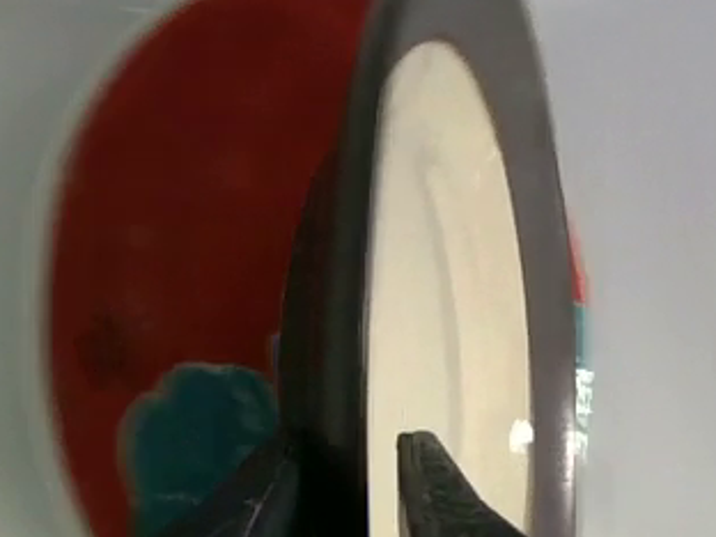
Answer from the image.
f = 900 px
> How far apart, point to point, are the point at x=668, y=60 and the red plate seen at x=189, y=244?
They're about 8.9 inches apart.
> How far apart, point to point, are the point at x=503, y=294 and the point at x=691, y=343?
They're about 6.2 inches apart.
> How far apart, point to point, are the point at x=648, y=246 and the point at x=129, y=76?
They're about 9.2 inches apart.
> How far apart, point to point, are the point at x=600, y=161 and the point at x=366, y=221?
They're about 10.2 inches apart.
